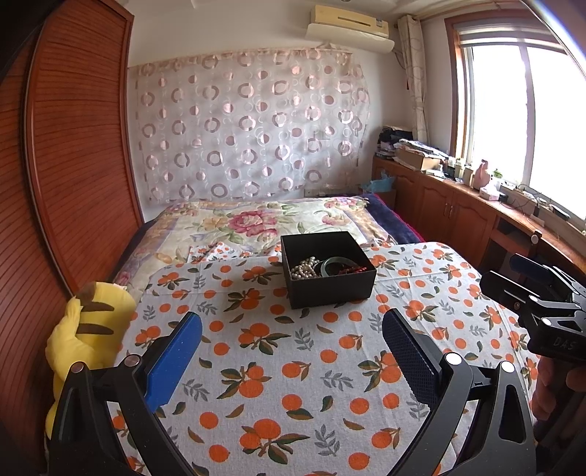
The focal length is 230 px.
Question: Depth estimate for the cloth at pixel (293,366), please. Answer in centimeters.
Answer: The depth is 24.4 centimeters.

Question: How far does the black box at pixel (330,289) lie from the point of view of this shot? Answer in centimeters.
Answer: The camera is 31.3 centimeters from the black box at pixel (330,289).

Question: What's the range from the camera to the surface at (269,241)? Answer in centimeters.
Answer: I'd say 105.4 centimeters.

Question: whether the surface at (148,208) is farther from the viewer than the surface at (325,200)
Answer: yes

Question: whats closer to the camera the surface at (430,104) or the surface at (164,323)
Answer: The surface at (164,323) sits closer.

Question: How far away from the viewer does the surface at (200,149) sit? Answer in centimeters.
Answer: Looks like 182.0 centimeters.

